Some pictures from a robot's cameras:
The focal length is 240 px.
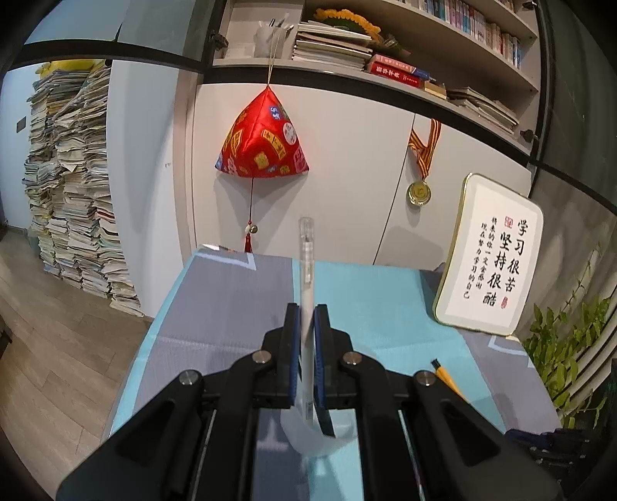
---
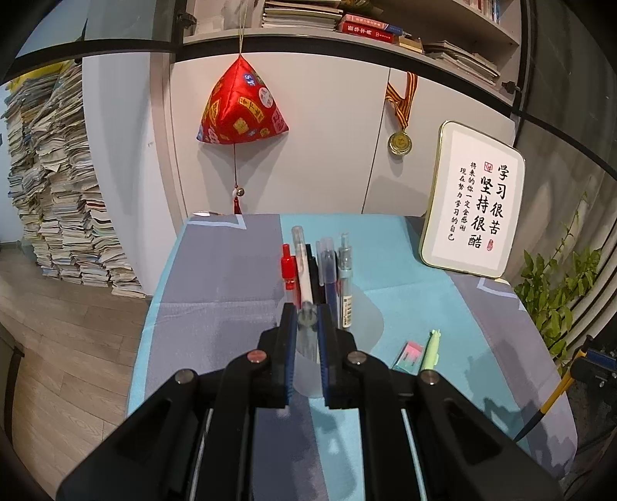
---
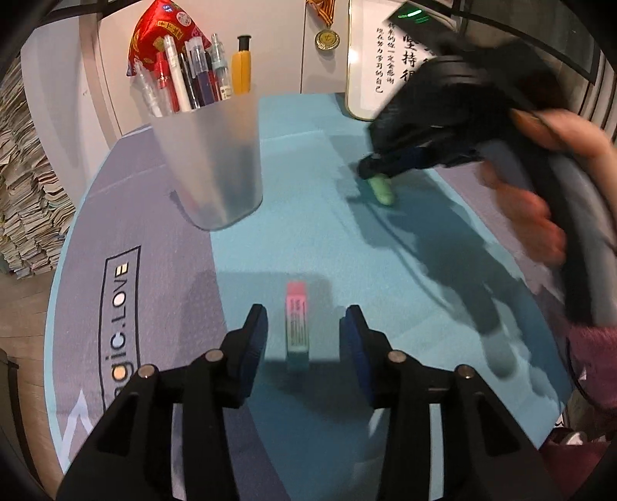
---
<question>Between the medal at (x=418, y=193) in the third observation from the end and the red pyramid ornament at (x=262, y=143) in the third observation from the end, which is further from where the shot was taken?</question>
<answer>The medal.</answer>
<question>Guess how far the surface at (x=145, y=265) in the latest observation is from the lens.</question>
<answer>14.6 centimeters.</answer>
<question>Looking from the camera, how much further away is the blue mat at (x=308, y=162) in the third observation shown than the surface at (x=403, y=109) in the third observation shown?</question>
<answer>13.6 centimeters.</answer>
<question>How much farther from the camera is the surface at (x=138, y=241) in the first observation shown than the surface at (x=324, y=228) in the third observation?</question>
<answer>37.0 centimeters.</answer>
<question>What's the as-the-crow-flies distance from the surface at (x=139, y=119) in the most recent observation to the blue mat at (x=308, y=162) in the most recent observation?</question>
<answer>56.4 centimeters.</answer>
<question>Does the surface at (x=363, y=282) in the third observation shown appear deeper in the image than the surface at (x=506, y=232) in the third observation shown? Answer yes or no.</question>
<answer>No.</answer>
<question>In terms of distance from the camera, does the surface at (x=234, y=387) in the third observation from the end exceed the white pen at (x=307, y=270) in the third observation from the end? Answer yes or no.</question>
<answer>No.</answer>
